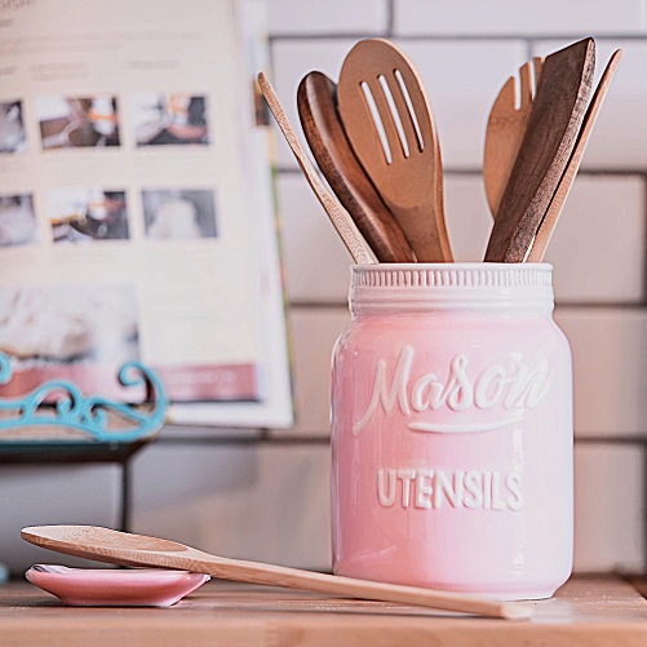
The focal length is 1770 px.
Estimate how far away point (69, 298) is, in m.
1.180
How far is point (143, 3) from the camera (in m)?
1.188
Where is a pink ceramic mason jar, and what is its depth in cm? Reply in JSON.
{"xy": [453, 431], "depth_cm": 94.7}
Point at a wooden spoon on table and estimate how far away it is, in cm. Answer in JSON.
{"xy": [246, 572], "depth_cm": 91.1}
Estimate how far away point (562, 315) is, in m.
1.190
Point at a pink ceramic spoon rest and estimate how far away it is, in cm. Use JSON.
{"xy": [115, 585], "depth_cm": 93.1}
